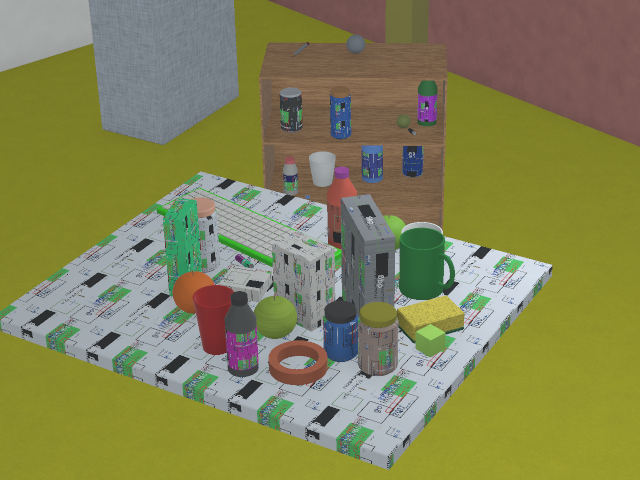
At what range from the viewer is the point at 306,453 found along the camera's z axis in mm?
3492

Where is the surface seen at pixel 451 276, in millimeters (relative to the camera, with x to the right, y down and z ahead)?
(253, 70, 2641)

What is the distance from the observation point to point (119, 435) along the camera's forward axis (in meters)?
3.57

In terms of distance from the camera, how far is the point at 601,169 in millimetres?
4824

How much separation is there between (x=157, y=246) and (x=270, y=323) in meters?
0.46

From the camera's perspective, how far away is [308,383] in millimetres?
2448

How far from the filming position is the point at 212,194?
9.985ft

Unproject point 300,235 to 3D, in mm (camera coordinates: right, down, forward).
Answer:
(-37, -9, 2597)

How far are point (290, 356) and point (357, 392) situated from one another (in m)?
0.17

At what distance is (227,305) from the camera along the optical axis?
2477 millimetres

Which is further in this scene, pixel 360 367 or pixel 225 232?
pixel 225 232

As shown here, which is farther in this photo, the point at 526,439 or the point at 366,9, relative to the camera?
the point at 366,9

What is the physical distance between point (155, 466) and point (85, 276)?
2.758 feet

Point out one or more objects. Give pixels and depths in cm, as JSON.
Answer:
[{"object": "mug", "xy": [423, 264], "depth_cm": 264.1}]

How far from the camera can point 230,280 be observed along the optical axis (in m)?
2.71

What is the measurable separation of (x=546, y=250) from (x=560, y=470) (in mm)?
1084

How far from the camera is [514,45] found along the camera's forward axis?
5.27m

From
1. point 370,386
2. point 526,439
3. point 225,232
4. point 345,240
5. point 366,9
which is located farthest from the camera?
point 366,9
